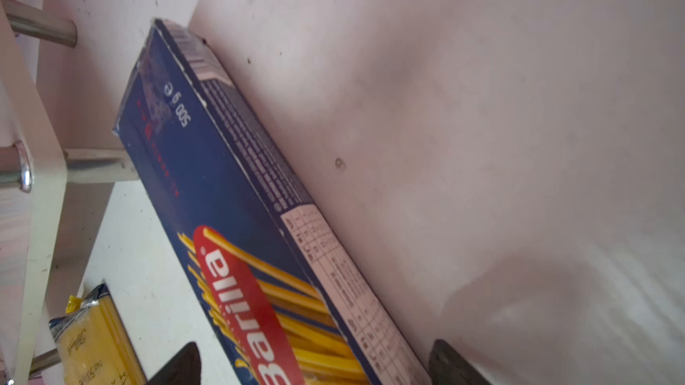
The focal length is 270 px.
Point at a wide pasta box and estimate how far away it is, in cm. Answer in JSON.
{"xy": [334, 380], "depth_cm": 8.9}
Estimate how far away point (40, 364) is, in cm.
43.2
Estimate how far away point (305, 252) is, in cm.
9.7
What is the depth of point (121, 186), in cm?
24.2
